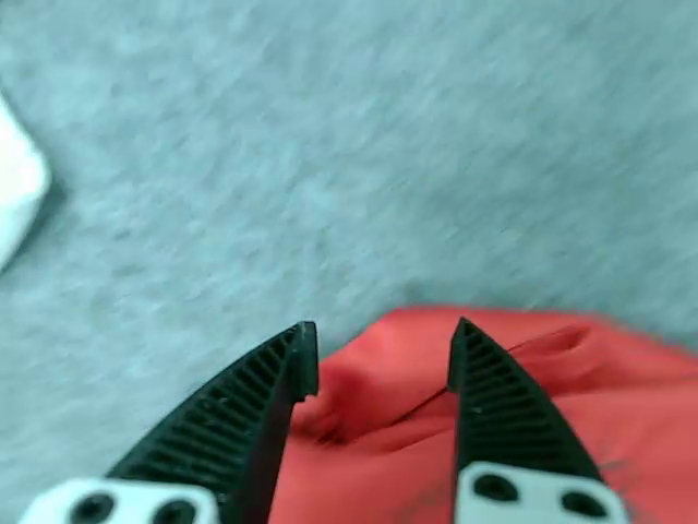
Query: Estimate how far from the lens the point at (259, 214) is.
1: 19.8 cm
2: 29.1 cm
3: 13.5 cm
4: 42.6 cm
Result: 1: 19.8 cm
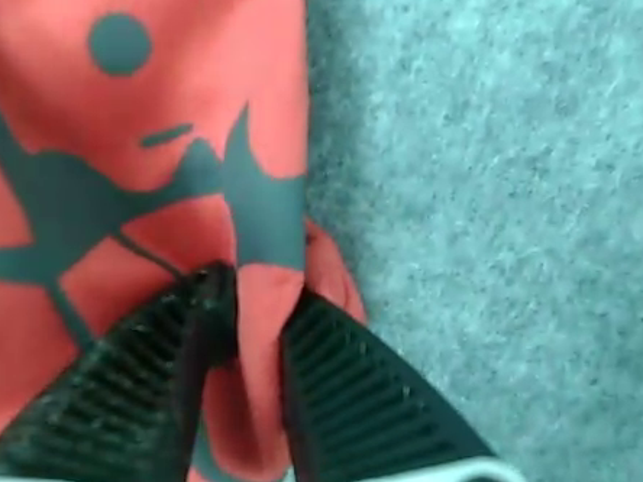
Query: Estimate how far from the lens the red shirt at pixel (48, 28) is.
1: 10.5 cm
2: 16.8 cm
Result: 1: 10.5 cm
